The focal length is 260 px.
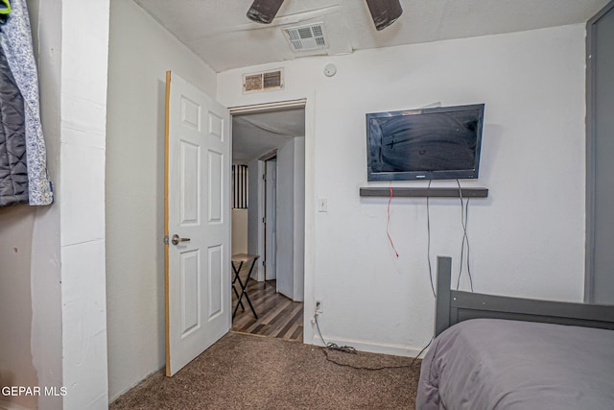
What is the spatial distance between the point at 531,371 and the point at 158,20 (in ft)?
8.59

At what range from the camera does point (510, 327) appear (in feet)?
3.44

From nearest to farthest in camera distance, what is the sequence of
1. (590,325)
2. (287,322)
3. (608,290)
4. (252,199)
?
(590,325)
(608,290)
(287,322)
(252,199)

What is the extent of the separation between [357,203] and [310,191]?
16.1 inches

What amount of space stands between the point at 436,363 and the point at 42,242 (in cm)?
165

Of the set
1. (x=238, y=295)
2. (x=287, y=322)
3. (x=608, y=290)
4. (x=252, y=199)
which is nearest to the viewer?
(x=608, y=290)

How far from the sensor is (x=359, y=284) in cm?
212

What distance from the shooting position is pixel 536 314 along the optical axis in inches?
45.2

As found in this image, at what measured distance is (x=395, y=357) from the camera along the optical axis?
2006 millimetres

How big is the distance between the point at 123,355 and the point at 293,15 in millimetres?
2375

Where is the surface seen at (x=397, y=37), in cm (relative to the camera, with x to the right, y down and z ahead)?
(68, -125, 195)

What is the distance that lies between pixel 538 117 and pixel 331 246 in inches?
68.7

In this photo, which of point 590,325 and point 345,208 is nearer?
point 590,325

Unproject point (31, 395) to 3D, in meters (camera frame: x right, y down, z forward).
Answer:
(-1.11, 0.76, 1.04)

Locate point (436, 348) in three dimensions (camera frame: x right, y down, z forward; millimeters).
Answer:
(588, 652, 1187)

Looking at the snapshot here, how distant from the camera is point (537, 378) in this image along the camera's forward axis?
738 mm

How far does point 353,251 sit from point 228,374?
1.25 m

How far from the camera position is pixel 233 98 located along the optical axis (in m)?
2.41

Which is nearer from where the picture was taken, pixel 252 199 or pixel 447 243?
pixel 447 243

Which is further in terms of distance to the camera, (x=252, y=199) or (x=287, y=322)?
(x=252, y=199)

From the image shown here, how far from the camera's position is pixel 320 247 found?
2.19m

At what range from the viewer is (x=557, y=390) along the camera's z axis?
2.25 feet

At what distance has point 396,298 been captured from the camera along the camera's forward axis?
2.05 metres
